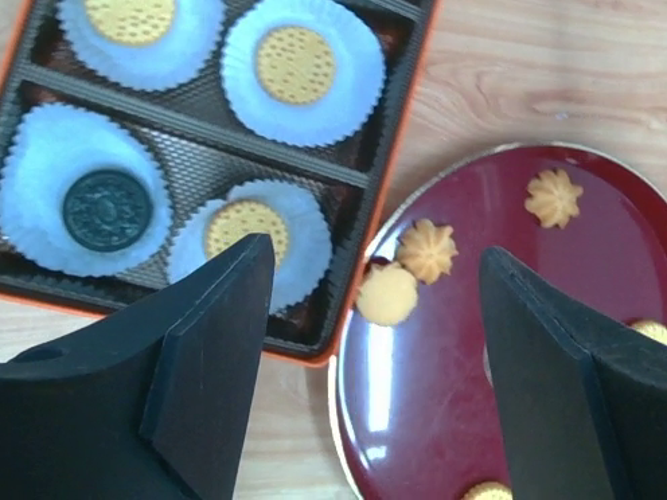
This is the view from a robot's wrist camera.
If a robot mixed up left and right and fetched what it thought was the left one of the round black cookie located at (106,207) and the orange cookie located at (553,194) in this image, which would it bring, the round black cookie located at (106,207) or the orange cookie located at (553,194)? -> The orange cookie
Does the round black cookie located at (106,207) appear somewhere other than right of the photo's centre? -> Yes
